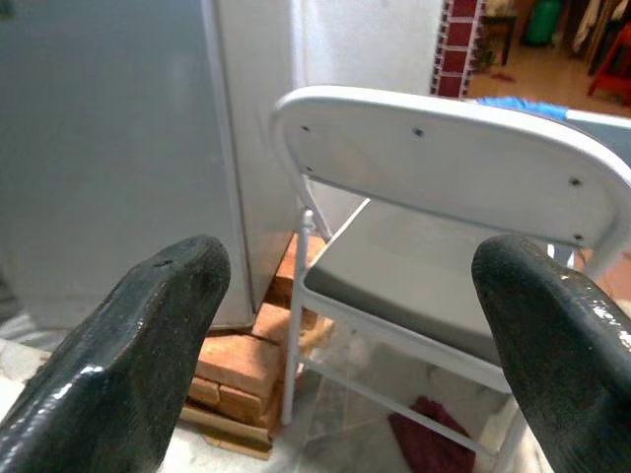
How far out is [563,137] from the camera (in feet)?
1.084

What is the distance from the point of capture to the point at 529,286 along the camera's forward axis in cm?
7.7

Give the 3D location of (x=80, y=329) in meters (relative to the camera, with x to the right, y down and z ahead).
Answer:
(-0.037, 0.015, 0.062)

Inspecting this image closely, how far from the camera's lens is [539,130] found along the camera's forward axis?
1.103ft

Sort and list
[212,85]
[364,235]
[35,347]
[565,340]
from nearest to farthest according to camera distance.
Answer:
[565,340]
[212,85]
[364,235]
[35,347]

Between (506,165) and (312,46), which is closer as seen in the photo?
(506,165)

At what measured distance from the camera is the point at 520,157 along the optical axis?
0.365 meters

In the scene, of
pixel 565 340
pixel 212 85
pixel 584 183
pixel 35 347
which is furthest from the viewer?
pixel 35 347

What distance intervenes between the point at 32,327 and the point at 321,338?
0.847 m

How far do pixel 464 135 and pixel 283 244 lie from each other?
691mm

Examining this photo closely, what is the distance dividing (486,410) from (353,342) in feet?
1.149

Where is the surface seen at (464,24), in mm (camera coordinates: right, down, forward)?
(292, -411, 776)

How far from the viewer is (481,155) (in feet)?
1.262

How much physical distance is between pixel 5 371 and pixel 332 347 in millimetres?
849

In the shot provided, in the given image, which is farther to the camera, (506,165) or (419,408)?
(419,408)

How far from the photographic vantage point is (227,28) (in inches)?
21.62

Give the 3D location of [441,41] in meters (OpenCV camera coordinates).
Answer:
(0.256, -0.393, 0.813)

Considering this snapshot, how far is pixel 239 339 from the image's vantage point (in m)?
0.845

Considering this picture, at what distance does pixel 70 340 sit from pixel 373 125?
0.396 m

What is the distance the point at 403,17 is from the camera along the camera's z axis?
81.1cm

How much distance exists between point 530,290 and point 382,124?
360 millimetres

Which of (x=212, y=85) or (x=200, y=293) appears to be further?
(x=212, y=85)

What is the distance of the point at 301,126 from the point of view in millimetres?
485
